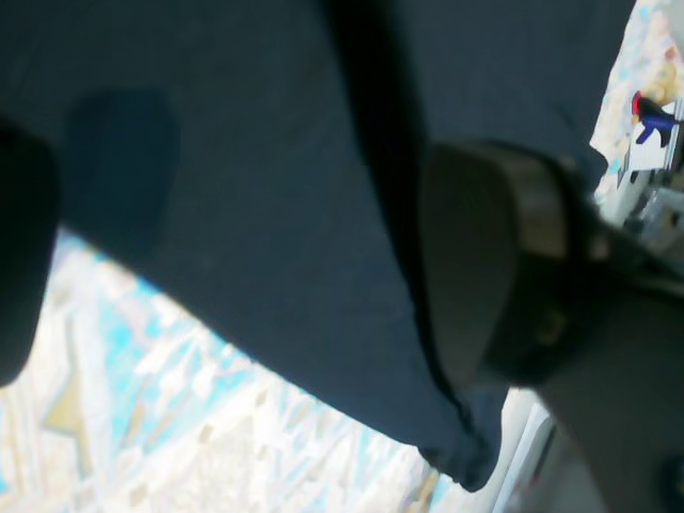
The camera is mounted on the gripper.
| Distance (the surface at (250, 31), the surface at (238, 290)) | 9.1cm. |
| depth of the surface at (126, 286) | 16.5cm. |
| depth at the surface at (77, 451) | 16.9cm. |
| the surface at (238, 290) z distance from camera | 21.2cm. |
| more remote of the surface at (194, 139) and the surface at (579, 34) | The surface at (579, 34). |
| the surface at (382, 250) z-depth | 29.8cm. |
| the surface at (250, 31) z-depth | 17.5cm. |
